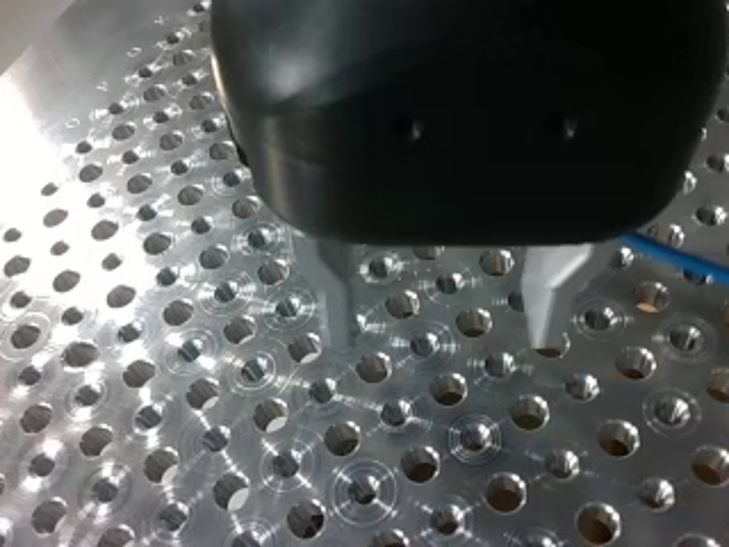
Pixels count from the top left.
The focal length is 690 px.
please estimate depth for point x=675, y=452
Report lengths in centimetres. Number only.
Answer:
15.0
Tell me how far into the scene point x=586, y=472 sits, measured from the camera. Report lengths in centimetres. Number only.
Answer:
15.1
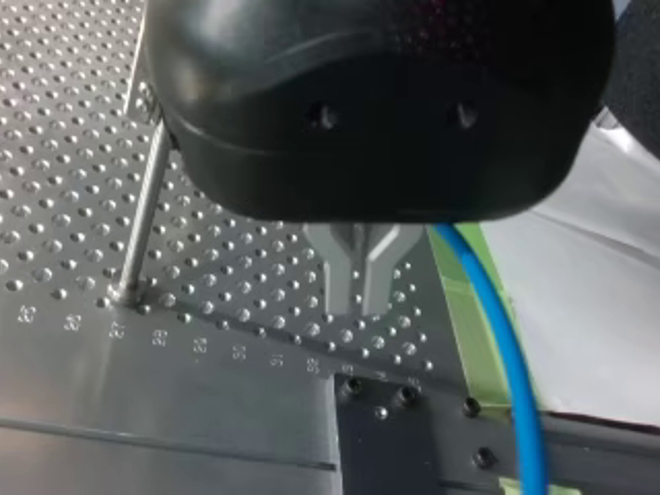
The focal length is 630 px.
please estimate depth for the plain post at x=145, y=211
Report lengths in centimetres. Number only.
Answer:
27.5
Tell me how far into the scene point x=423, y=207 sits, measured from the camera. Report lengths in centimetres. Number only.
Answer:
9.5
